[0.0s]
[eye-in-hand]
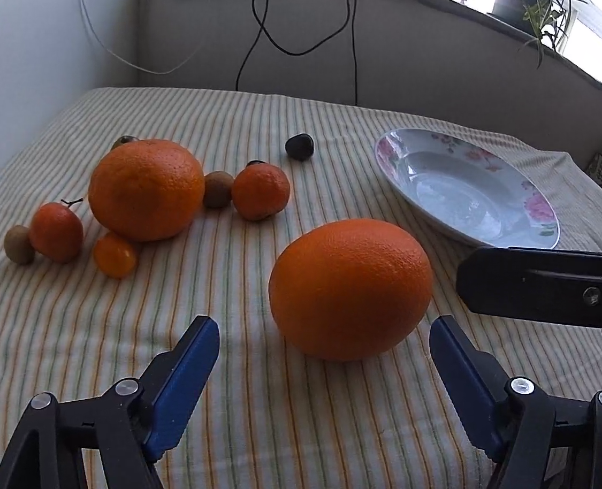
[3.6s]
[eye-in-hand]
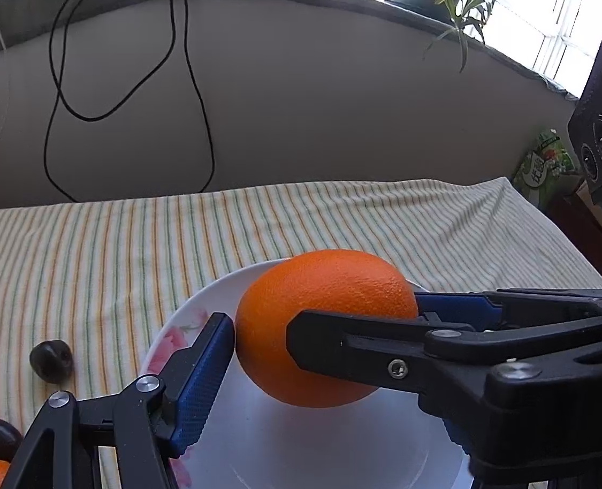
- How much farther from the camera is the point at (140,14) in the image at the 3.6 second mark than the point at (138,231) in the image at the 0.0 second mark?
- 109 mm.
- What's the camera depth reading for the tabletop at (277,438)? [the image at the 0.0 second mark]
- 124 mm.
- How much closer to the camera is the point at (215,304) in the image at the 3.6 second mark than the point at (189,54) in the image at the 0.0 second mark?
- 331 mm.
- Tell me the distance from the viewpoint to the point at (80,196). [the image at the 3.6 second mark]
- 406 mm.
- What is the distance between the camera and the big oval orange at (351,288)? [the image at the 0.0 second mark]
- 118 mm.
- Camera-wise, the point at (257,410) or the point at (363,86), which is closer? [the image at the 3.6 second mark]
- The point at (257,410).
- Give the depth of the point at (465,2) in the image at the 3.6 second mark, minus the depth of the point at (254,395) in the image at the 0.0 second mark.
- 168 mm.
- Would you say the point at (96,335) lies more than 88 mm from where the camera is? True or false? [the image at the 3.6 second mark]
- True.
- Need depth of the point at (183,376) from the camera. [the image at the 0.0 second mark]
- 83 mm.
